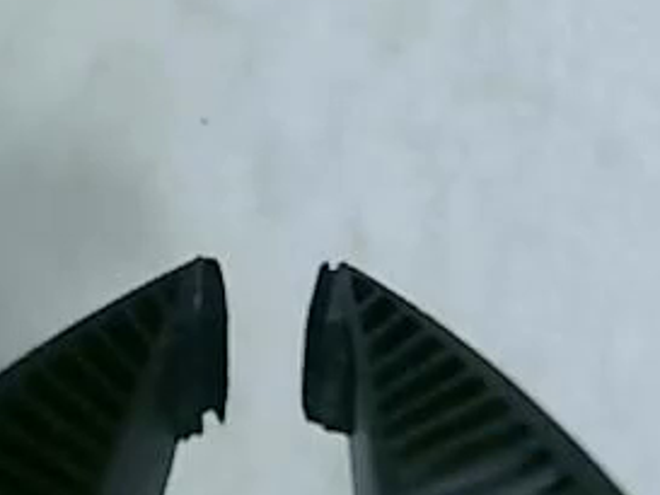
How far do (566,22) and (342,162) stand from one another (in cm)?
4.7

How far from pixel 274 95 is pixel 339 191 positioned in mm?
17

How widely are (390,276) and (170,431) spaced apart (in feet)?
0.173

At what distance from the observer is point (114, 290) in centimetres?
14.3

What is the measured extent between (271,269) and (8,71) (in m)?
0.045

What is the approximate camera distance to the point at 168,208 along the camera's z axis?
147 mm

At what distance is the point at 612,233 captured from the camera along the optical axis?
0.571 ft

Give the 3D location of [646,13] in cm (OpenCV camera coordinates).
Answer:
(5.3, -3.9, 18.1)

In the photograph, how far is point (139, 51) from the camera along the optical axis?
14.7 centimetres

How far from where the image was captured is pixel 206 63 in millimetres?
151

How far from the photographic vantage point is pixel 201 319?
0.118 m

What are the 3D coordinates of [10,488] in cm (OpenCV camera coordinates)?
(-2.7, 2.0, 9.3)

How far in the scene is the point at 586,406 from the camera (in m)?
0.169

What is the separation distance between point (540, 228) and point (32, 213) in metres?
0.076

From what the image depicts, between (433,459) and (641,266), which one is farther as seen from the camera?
(641,266)

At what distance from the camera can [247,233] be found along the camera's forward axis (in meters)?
0.151

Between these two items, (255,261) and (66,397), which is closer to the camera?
(66,397)

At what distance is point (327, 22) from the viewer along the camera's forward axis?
0.159 m

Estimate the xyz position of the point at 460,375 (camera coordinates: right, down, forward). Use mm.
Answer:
(13, 12, 110)

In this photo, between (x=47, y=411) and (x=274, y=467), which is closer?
(x=47, y=411)
